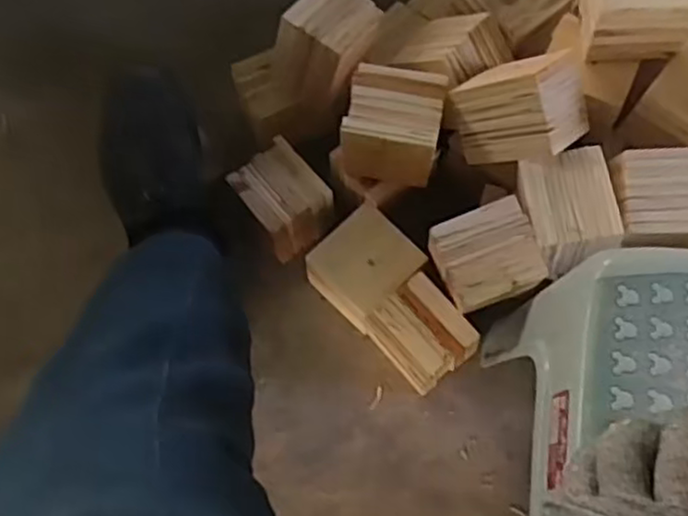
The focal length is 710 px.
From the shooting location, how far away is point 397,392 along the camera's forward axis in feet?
2.626

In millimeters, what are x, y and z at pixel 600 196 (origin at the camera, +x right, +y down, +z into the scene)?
(240, -57, 665)

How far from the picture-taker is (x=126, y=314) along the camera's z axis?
50.2 cm

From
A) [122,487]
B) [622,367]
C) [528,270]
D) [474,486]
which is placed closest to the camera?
[122,487]

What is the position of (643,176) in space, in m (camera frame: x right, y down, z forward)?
(0.284, -0.077, 0.675)

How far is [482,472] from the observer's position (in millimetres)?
756

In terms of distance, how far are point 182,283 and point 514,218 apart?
312 millimetres

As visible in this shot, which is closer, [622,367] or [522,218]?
[622,367]

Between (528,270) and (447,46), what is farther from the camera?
(447,46)

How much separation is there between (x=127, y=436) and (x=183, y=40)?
98.0 centimetres

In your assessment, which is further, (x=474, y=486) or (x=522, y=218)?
(x=474, y=486)

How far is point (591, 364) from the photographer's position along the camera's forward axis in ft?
1.598

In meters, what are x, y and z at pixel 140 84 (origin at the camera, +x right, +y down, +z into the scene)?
(-0.212, -0.181, 0.741)

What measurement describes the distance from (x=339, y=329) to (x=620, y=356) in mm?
396

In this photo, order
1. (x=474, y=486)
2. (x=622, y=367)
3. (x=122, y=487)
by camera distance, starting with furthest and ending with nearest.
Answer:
(x=474, y=486) → (x=622, y=367) → (x=122, y=487)

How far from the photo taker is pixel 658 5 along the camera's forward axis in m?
0.672

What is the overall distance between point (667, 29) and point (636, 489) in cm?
49.9

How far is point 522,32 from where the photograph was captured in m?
0.772

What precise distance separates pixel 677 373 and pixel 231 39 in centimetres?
98.4

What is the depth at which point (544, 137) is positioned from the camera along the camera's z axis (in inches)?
26.30

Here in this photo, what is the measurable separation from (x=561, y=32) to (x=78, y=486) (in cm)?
67.4

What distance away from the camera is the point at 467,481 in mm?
755

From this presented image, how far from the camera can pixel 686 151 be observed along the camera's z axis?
0.672 metres
